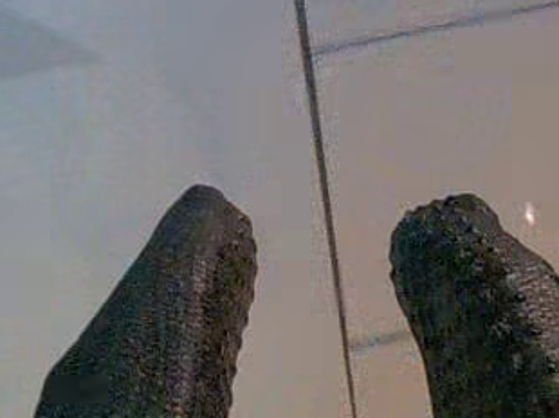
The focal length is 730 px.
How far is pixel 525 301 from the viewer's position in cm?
7.4

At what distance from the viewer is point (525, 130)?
448 mm

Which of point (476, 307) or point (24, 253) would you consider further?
point (24, 253)

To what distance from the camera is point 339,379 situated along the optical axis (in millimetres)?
570

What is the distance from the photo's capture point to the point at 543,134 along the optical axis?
0.451 meters

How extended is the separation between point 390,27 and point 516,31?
75 millimetres

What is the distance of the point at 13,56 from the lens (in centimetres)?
36.8

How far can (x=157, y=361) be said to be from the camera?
0.068 meters

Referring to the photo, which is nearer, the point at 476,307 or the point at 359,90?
the point at 476,307

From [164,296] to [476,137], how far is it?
398 mm

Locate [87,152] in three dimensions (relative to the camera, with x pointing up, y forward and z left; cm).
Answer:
(3.3, 41.1, 10.9)

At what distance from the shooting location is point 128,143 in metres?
0.412

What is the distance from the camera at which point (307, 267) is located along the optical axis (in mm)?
492

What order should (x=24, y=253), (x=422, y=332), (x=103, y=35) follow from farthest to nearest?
(x=24, y=253)
(x=103, y=35)
(x=422, y=332)

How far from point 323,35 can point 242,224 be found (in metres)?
0.307

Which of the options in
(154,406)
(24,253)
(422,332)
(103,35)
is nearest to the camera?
(154,406)

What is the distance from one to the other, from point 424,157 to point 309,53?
0.107 meters

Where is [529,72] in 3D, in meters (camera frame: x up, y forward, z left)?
(0.081, 0.422, -0.148)

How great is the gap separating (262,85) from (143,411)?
0.348m

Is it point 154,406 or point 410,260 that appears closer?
point 154,406

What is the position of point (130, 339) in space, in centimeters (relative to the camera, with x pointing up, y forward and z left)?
(-1.2, 7.0, 1.4)

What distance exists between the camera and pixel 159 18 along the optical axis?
0.368 m
